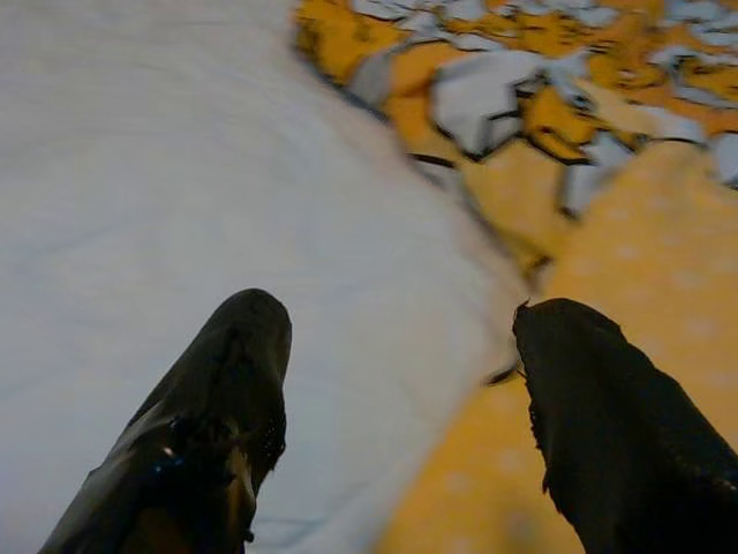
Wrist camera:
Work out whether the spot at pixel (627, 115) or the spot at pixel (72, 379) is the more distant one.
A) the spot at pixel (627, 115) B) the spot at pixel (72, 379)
A
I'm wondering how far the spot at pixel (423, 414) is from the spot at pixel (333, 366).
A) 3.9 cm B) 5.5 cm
B
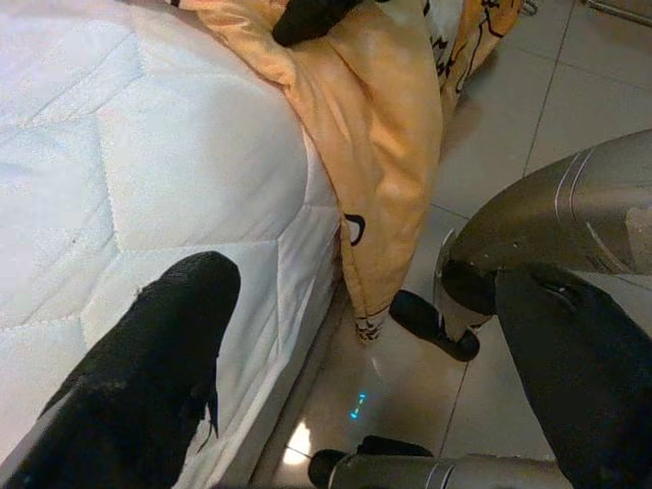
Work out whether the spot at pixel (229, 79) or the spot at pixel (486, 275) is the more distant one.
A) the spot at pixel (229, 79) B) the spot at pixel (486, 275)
B
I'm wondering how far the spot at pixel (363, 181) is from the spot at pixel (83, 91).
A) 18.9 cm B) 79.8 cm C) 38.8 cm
A
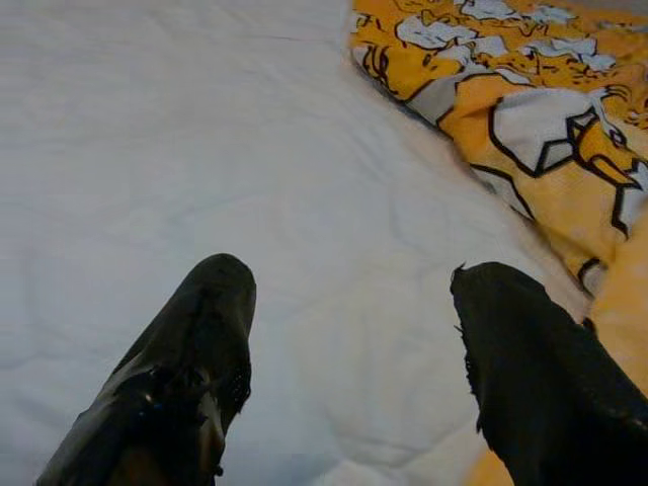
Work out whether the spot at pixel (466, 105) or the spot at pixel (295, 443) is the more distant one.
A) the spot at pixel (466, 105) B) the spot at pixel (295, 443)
A
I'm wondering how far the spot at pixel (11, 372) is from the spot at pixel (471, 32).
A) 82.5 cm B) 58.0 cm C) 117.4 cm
A
